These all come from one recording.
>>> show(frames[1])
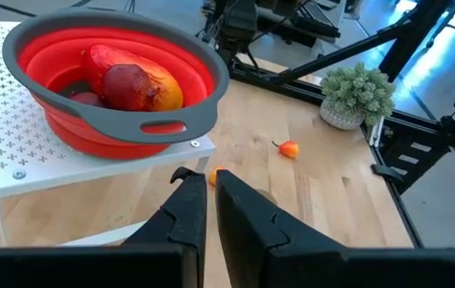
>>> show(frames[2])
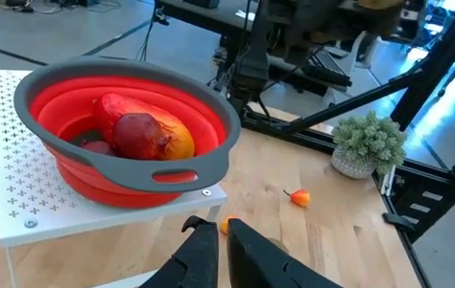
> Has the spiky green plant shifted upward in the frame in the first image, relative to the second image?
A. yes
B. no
A
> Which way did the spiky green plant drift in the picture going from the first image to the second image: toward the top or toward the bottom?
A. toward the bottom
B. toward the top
A
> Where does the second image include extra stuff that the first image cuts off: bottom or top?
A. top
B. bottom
A
